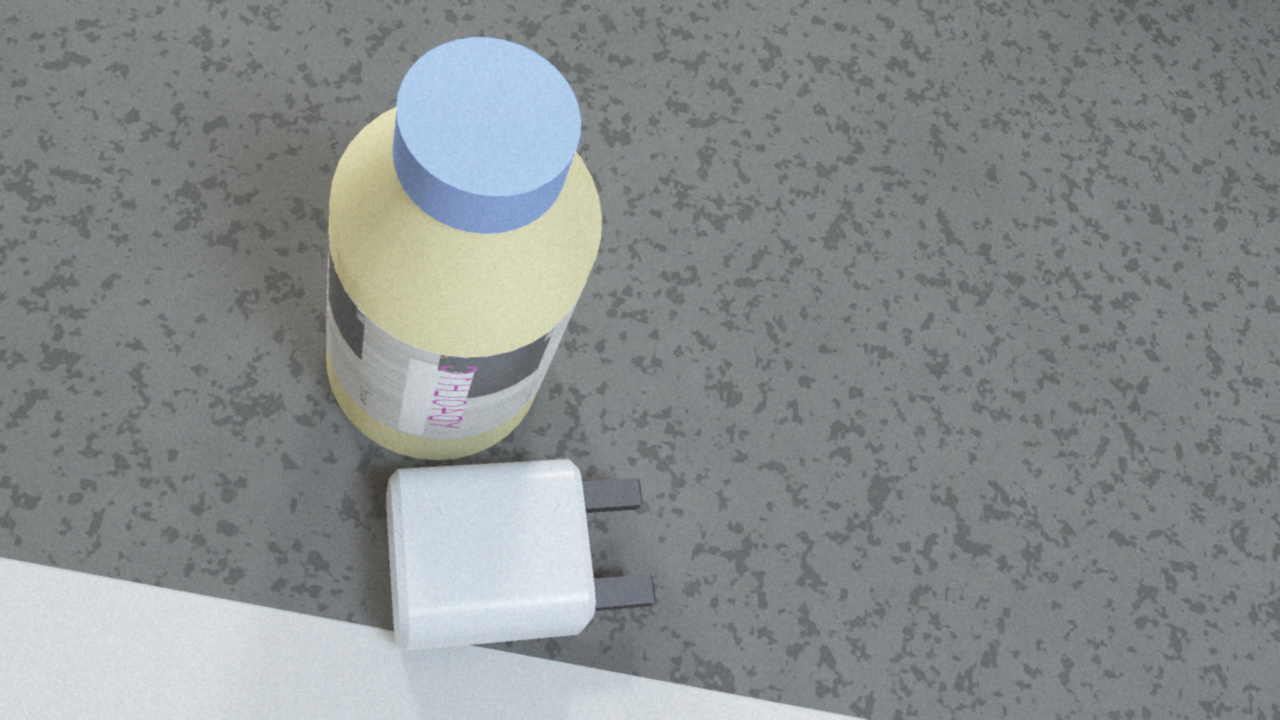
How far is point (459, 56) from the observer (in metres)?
0.214

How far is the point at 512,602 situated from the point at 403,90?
11.0 centimetres

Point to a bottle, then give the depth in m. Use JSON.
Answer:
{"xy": [457, 249], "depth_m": 0.220}

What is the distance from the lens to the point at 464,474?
0.275 m

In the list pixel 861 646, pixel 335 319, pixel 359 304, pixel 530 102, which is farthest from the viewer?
pixel 861 646

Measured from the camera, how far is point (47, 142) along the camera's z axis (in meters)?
0.305

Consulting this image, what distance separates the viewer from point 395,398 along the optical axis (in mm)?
266

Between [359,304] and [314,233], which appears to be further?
[314,233]

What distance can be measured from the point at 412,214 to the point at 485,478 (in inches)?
2.96

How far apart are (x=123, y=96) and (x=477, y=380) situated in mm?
130

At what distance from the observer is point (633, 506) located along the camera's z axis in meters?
0.291

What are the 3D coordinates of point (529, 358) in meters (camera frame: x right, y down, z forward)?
(-0.022, 0.000, 0.254)

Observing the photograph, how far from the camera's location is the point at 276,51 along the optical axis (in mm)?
328

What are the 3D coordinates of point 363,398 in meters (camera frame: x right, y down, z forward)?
(-0.059, 0.008, 0.276)

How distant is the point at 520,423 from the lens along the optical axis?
1.002ft

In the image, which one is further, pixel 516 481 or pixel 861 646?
pixel 861 646

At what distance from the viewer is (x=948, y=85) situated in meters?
0.373

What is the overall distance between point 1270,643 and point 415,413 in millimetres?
223
